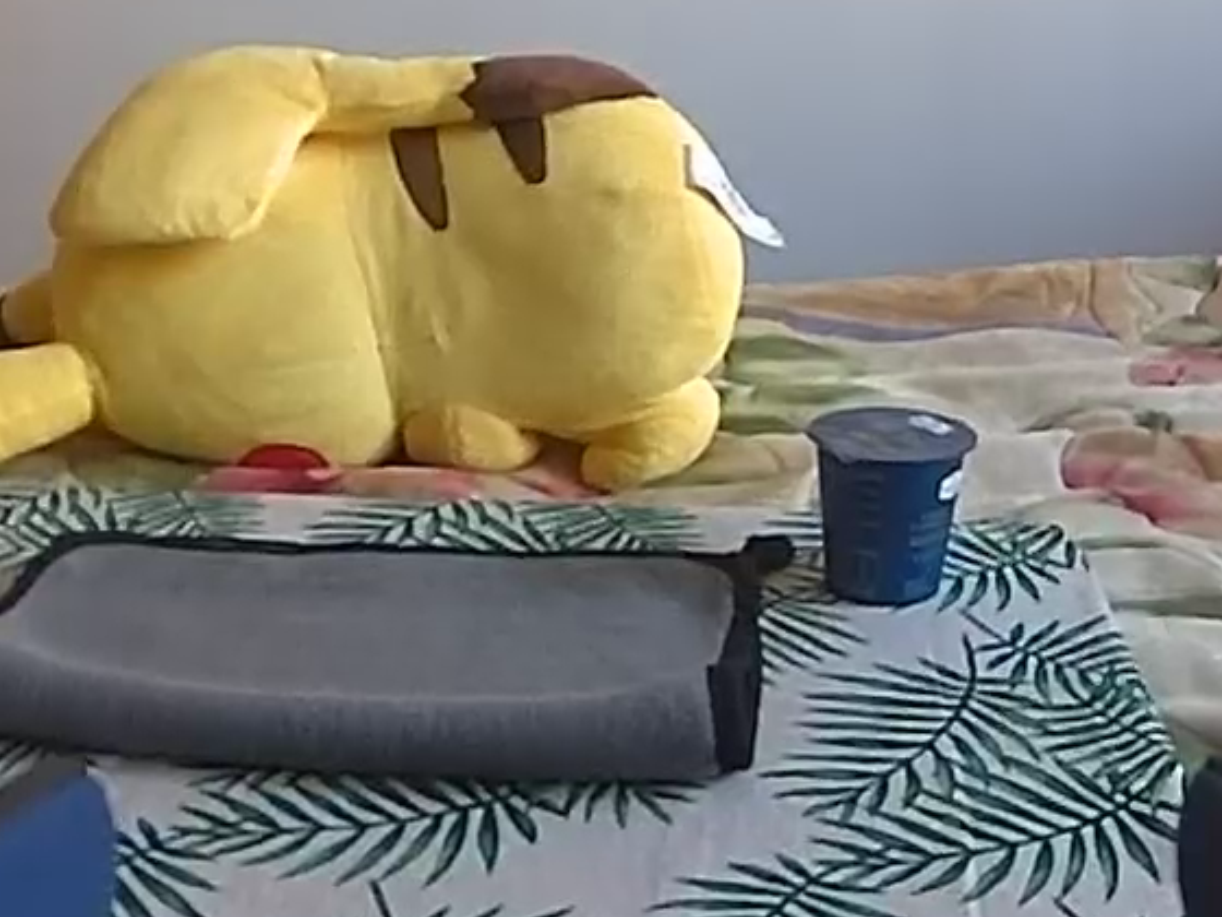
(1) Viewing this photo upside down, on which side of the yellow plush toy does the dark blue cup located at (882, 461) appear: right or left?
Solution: left
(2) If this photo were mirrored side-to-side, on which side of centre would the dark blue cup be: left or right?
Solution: left
